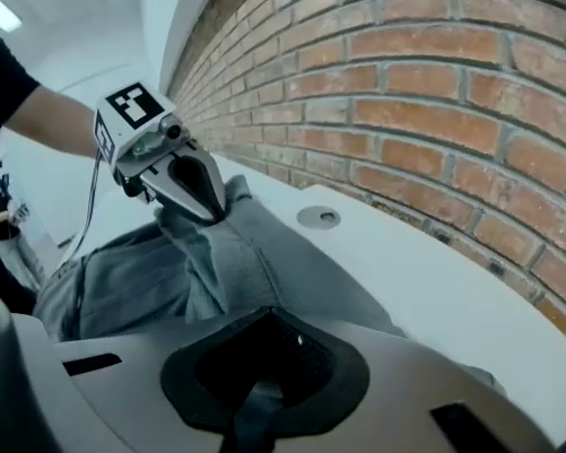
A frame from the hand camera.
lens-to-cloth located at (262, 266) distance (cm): 14
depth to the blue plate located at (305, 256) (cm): no blue plate in this image
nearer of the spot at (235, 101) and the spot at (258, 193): spot at (258, 193)
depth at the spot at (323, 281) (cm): 13
